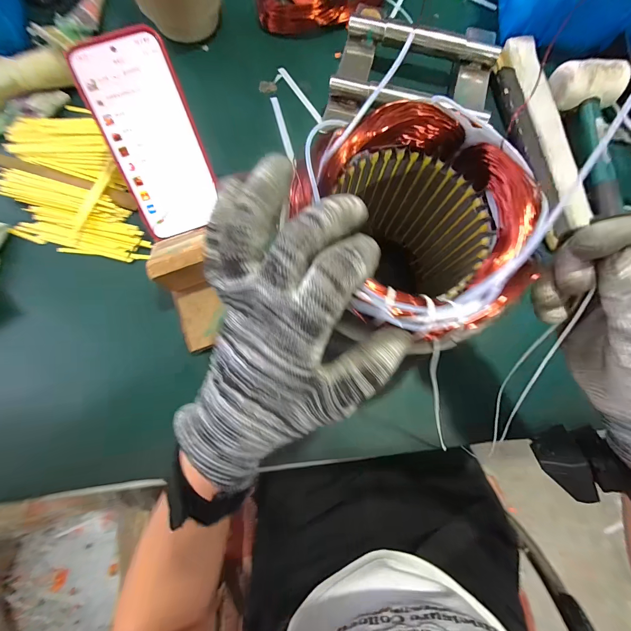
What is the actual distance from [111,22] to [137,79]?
263 millimetres

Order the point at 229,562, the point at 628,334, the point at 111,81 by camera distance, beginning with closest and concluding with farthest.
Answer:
the point at 628,334
the point at 111,81
the point at 229,562

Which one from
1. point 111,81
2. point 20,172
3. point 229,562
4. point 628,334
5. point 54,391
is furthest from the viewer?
point 229,562

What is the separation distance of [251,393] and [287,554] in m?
0.353

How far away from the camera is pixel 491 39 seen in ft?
1.221

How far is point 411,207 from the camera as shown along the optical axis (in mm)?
258

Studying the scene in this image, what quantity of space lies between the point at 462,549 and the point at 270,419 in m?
0.403

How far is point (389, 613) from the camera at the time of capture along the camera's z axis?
0.252 m

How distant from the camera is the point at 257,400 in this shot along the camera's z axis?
158 millimetres

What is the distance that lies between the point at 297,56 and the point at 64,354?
0.500 metres

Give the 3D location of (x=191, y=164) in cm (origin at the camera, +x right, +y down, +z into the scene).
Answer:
(-12.2, -14.9, 30.6)

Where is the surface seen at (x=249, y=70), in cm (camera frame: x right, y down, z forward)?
(-8.8, -32.8, 41.5)

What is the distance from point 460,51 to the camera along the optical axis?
35.6 centimetres

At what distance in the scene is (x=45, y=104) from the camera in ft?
1.204

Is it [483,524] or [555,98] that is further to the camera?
[483,524]

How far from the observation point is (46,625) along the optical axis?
2.284 feet

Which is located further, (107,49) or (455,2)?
(455,2)

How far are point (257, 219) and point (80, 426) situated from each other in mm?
449

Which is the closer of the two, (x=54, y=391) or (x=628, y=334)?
(x=628, y=334)

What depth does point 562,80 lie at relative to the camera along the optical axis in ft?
1.159

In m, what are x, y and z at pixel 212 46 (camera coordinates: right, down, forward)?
(-0.135, -0.351, 0.405)

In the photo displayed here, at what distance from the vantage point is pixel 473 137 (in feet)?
0.604

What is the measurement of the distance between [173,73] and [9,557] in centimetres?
106.1
